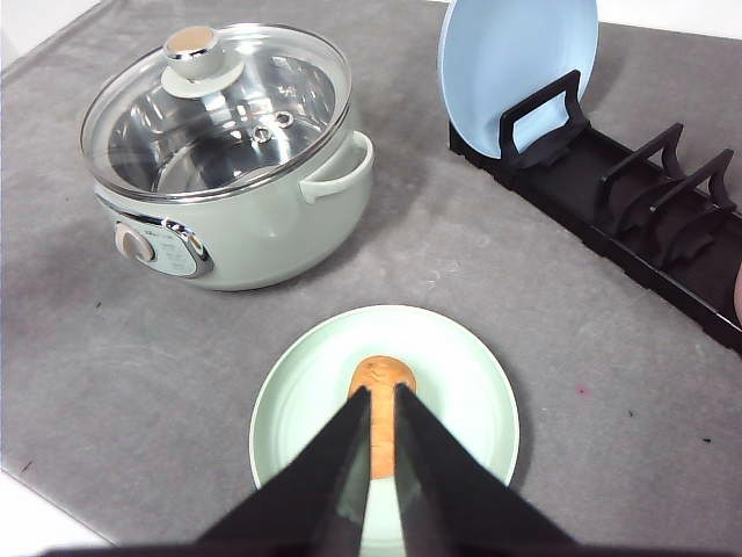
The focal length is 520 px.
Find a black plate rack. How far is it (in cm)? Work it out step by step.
Position in the image: (670, 246)
Edge pixels: (590, 247), (678, 124)
Size in the image = sqrt((678 - 590)^2 + (247 - 124)^2) = 151 px
True size: about 13.0 cm
Distance from the camera = focal length * true size / size in the image = 520 * 13.0 / 151 = 44.8 cm
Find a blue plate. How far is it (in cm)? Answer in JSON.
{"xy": [503, 49], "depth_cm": 52.3}
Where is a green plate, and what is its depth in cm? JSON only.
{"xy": [465, 389], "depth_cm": 41.9}
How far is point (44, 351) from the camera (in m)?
0.494
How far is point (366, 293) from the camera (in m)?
0.493
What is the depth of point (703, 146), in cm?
55.4
